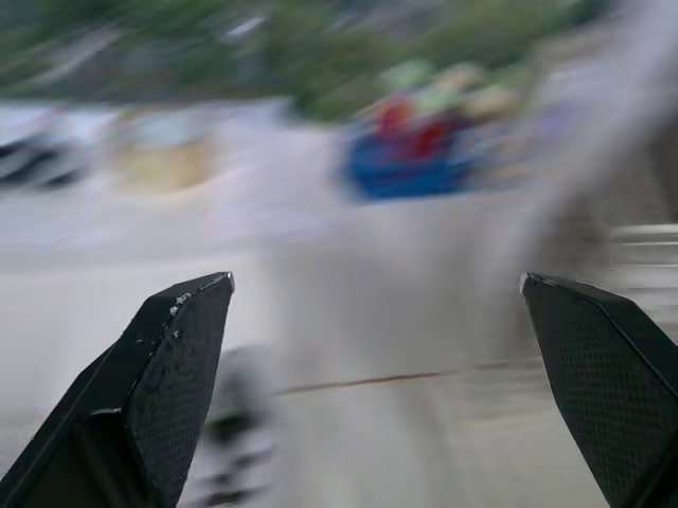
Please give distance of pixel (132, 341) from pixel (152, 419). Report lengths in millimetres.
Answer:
roughly 12 millimetres
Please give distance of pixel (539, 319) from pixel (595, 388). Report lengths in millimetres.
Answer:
roughly 24 millimetres
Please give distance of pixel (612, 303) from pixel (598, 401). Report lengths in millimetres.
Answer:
roughly 18 millimetres
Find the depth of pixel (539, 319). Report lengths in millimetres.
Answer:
roughly 95 millimetres
